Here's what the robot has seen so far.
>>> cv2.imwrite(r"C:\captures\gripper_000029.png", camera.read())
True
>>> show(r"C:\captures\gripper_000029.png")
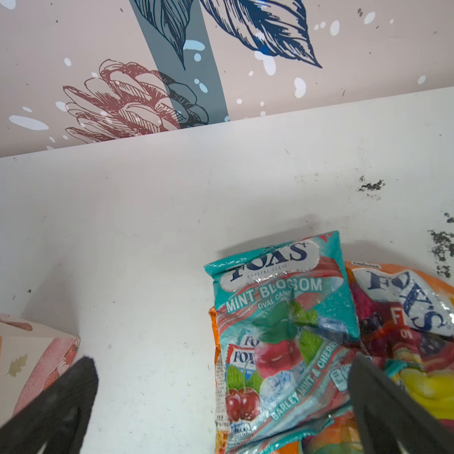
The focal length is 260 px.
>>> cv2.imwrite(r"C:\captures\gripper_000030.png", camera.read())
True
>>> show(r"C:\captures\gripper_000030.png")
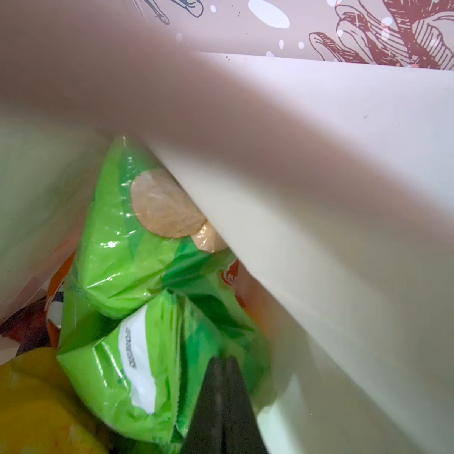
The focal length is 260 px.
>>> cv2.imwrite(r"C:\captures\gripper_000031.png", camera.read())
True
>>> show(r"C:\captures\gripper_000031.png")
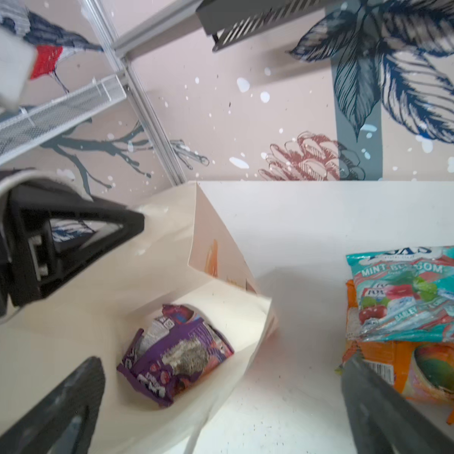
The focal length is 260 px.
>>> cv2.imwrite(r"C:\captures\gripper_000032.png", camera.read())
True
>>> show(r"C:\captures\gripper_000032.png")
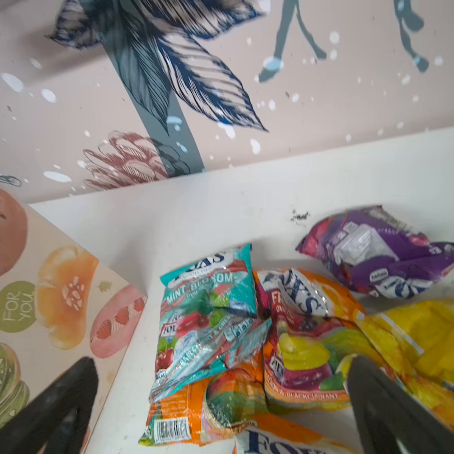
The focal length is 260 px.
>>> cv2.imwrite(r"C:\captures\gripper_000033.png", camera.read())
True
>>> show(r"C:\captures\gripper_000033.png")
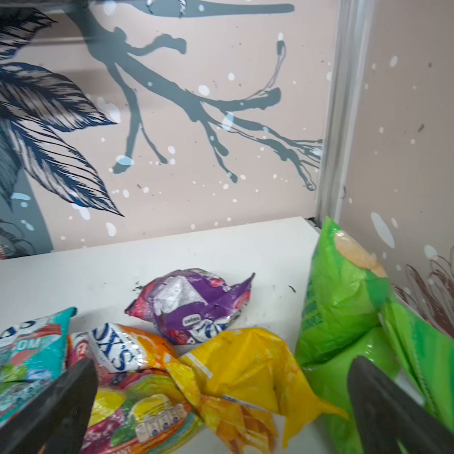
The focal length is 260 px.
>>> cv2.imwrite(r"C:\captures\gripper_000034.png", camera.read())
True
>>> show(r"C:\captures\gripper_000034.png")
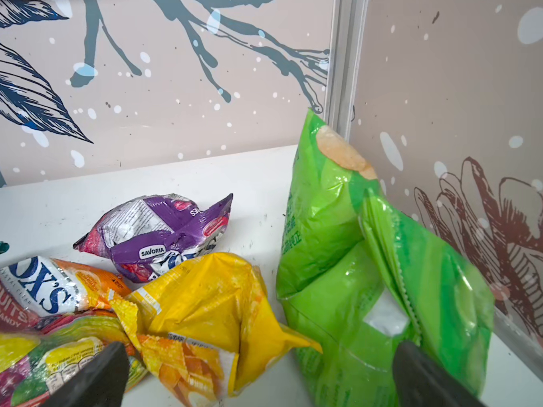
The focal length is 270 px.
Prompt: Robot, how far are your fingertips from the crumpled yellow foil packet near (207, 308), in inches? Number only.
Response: 3.3

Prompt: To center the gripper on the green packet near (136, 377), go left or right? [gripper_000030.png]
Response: left

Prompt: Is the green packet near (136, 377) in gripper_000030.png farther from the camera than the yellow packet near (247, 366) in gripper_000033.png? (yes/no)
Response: no

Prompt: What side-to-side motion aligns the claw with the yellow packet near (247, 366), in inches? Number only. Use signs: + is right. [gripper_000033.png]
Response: +0.9

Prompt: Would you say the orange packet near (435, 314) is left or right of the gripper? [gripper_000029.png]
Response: right

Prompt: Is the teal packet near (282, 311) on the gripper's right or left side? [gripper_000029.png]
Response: right

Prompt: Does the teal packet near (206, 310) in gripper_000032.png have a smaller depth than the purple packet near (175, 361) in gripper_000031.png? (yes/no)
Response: yes

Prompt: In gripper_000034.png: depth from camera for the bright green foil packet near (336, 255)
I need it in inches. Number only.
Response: 7.0

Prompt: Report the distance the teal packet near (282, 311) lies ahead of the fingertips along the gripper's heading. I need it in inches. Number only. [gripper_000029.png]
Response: 3.6

